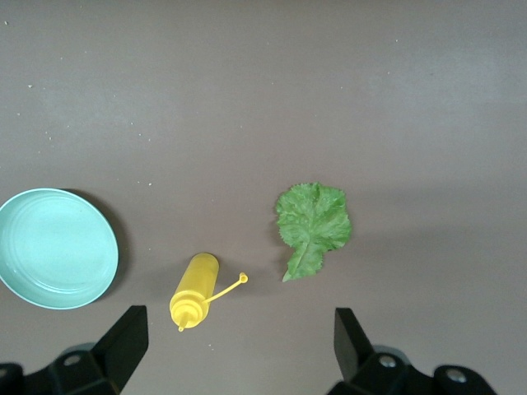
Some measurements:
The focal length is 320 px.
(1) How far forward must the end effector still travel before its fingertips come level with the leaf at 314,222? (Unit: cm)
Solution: 33.6 cm
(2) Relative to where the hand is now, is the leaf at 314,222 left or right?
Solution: Right
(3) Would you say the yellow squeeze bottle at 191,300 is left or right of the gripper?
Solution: Left
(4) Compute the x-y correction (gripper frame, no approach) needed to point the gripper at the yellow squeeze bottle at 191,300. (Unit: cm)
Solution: 7.6 cm left and 8.6 cm down
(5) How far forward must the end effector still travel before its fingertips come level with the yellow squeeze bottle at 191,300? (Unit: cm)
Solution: 20.7 cm
